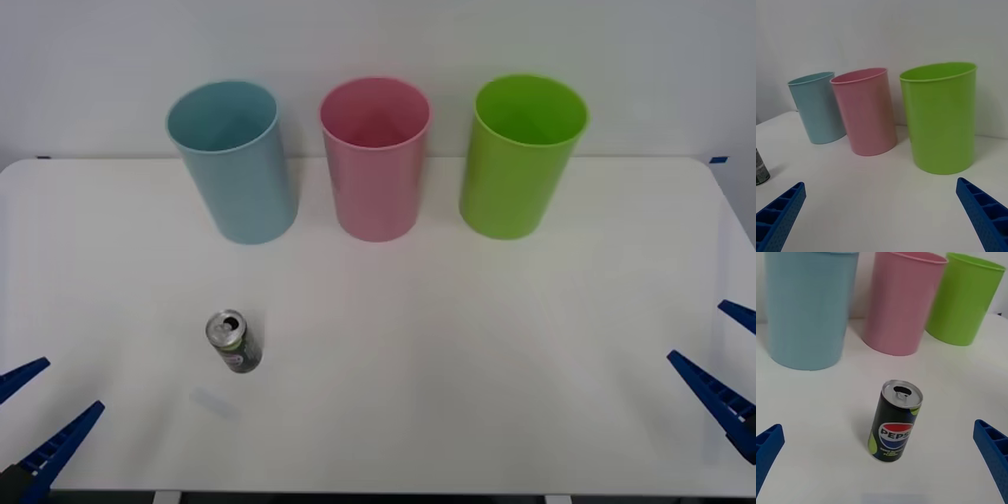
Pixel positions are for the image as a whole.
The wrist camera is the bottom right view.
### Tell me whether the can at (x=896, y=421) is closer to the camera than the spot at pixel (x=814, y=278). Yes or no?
yes

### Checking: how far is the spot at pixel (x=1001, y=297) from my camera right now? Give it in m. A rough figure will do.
0.94 m

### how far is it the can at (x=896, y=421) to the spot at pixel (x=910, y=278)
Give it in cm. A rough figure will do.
31 cm

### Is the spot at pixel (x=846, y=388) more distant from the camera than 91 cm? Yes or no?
no

